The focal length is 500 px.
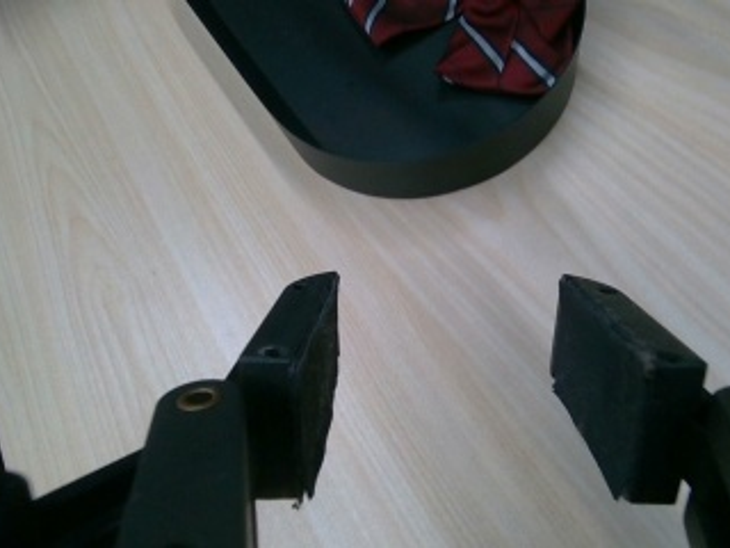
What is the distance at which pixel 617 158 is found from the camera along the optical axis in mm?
206

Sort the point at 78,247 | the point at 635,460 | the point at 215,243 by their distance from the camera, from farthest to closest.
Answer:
the point at 78,247, the point at 215,243, the point at 635,460

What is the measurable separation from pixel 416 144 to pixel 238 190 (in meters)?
0.091

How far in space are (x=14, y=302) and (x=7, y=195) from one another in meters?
0.072

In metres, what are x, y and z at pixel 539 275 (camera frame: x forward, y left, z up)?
(0.196, -0.071, -0.001)

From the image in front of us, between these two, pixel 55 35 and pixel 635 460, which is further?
pixel 55 35

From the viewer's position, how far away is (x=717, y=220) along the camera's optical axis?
0.609ft

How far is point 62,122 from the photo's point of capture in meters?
0.306

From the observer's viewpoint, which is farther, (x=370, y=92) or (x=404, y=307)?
(x=370, y=92)

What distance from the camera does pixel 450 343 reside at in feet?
0.642

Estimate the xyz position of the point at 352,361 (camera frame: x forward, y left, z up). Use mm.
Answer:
(204, 5, -36)

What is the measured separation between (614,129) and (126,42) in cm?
29.3

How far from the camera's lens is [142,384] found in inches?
8.85

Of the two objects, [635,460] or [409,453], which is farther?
[409,453]

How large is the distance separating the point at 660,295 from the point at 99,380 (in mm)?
241

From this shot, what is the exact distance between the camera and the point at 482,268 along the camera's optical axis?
204mm

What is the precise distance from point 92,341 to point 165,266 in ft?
0.156

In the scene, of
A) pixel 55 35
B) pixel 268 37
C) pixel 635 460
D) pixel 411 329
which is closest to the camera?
pixel 635 460

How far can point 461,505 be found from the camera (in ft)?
0.567

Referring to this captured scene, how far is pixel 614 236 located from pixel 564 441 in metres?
0.084

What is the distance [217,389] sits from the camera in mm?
71

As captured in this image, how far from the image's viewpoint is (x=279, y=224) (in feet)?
0.782

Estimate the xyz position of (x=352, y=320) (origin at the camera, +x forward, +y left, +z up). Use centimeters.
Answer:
(21.0, 0.5, -2.0)
